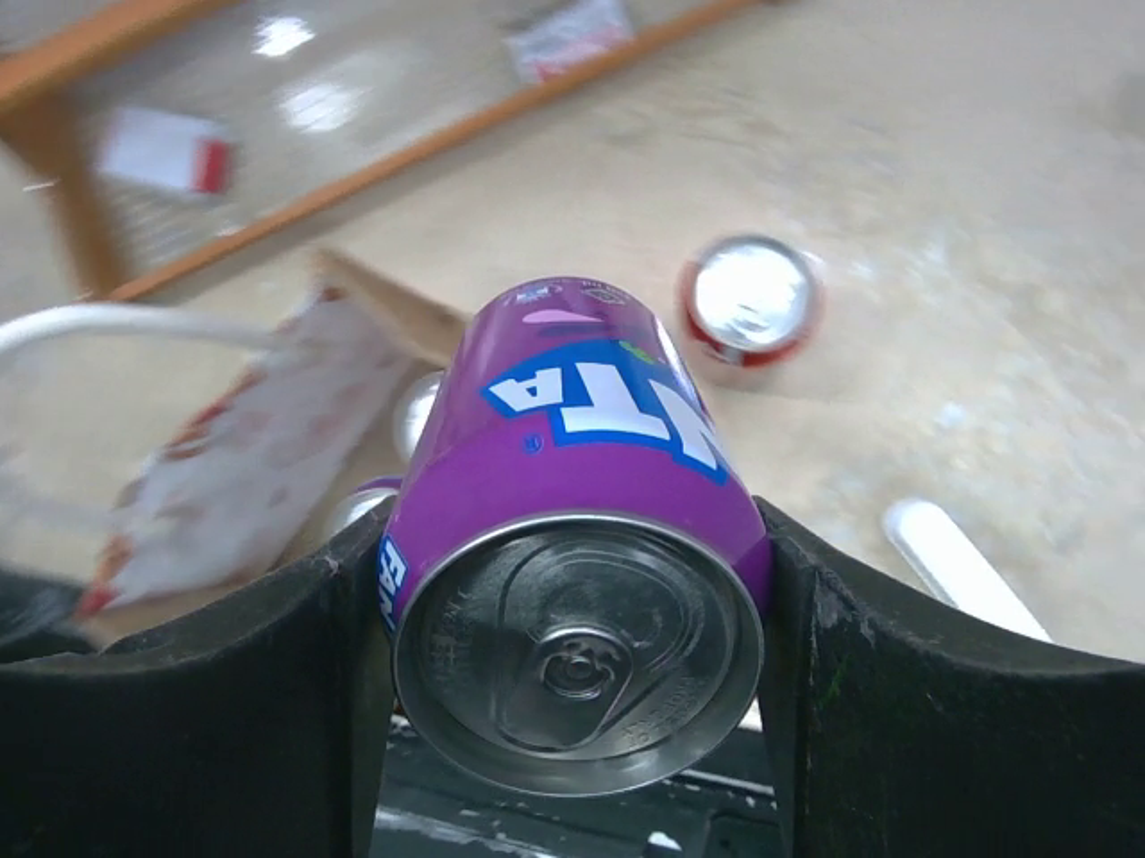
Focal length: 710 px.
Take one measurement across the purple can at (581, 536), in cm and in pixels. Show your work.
Real span ≈ 6.0 cm
Endpoints: (383, 536), (764, 536)
Span in pixels = 764 - 383 = 381 px
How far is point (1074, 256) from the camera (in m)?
0.41
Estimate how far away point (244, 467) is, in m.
0.37
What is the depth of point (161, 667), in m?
0.06
